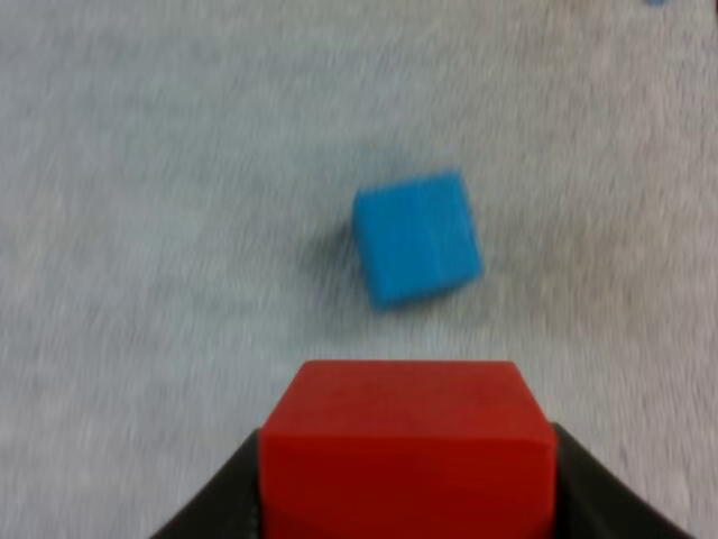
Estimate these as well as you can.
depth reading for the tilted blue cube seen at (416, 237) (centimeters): 25
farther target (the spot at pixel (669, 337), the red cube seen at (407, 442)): spot at pixel (669, 337)
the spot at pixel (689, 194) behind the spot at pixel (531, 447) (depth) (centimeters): 22
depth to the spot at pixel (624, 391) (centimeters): 29
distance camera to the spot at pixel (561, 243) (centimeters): 30
